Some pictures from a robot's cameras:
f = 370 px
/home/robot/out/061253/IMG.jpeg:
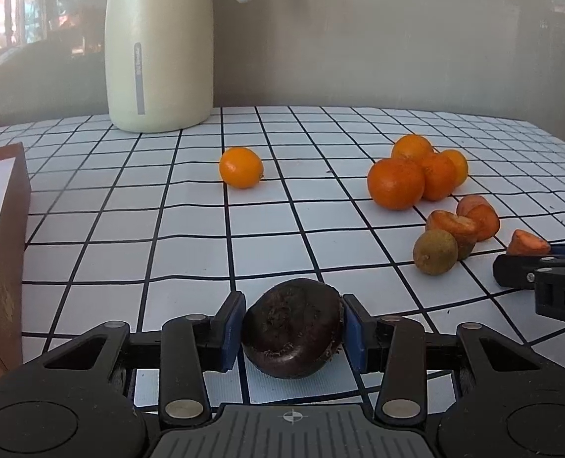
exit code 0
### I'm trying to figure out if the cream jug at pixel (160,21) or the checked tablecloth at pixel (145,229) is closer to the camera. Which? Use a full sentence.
When the cream jug at pixel (160,21) and the checked tablecloth at pixel (145,229) are compared by distance to the camera, the closer is the checked tablecloth.

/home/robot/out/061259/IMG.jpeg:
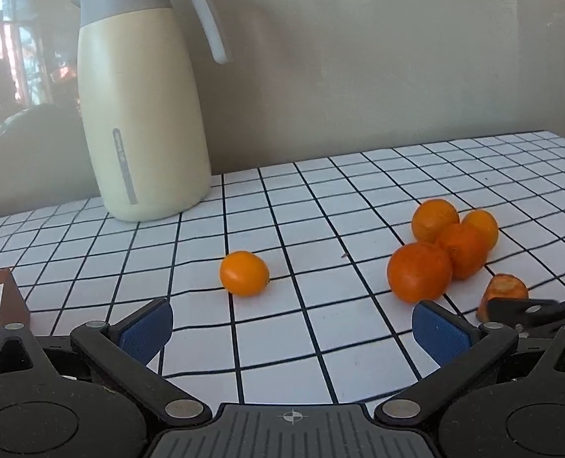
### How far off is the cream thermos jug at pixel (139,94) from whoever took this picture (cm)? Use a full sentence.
The z-distance from the camera to the cream thermos jug at pixel (139,94) is 31.8 cm.

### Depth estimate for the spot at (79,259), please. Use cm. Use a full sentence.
The spot at (79,259) sits 32.2 cm from the camera.

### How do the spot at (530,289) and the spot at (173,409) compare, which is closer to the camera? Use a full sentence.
In the depth comparison of the spot at (530,289) and the spot at (173,409), the closer one is the spot at (173,409).

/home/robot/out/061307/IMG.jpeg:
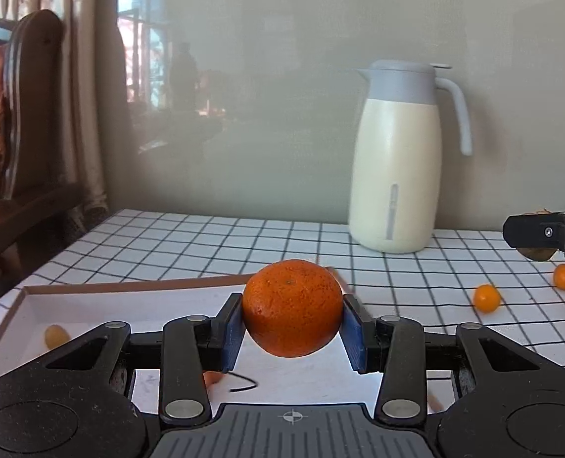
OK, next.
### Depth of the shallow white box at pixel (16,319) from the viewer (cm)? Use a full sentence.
Along the camera's viewing axis, the shallow white box at pixel (16,319) is 28.4 cm out.

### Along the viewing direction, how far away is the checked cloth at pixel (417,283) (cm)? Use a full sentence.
The checked cloth at pixel (417,283) sits 44.4 cm from the camera.

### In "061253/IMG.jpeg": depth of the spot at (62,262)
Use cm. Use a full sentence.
The range from the camera to the spot at (62,262) is 19.8 cm.

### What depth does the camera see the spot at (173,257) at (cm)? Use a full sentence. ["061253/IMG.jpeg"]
The camera is separated from the spot at (173,257) by 21.1 cm.

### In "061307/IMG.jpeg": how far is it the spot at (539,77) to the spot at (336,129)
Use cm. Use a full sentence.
Taking depth into account, the spot at (539,77) and the spot at (336,129) are 40.1 cm apart.

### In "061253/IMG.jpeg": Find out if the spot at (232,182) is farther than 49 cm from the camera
No

